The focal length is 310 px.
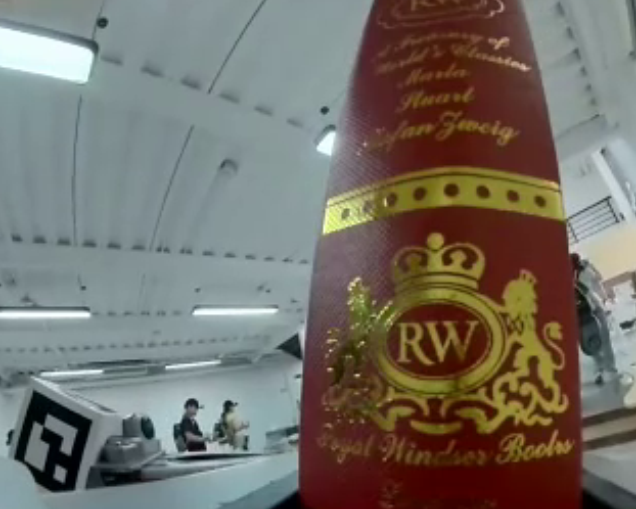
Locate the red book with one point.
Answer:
(438,458)

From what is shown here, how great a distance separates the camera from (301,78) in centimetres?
186.0

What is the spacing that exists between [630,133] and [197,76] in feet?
10.212

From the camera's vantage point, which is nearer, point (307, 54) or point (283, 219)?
point (307, 54)

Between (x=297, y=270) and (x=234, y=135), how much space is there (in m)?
2.286

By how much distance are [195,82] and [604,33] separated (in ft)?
7.936

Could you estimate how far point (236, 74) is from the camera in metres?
1.784

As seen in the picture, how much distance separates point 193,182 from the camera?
2548 millimetres

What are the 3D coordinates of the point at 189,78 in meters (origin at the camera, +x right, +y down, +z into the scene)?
(-0.773, -0.973, 1.764)

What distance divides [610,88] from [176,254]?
4172 mm

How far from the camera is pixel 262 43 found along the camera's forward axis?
5.354 ft

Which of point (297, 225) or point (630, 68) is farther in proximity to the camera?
point (297, 225)

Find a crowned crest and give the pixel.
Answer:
(448,346)

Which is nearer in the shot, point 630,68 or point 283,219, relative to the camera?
point 630,68

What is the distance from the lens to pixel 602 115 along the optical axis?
6.562 ft

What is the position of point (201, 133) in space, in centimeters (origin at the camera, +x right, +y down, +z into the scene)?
(-79.2, -78.3, 214.1)

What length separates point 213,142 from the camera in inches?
87.71

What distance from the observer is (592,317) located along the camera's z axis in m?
2.222

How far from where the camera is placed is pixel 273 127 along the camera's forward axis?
6.998ft
